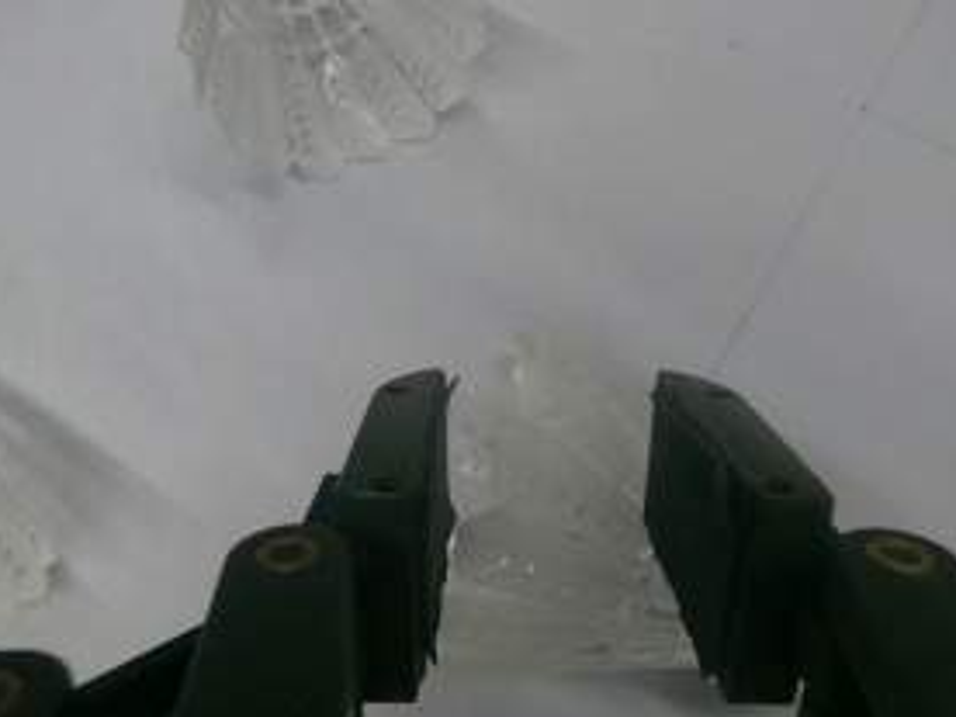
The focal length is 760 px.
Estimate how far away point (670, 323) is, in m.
0.16
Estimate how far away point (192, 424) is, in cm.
16.1
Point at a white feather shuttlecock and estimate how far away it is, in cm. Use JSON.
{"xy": [559, 597], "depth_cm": 13.9}
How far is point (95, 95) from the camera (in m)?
0.18
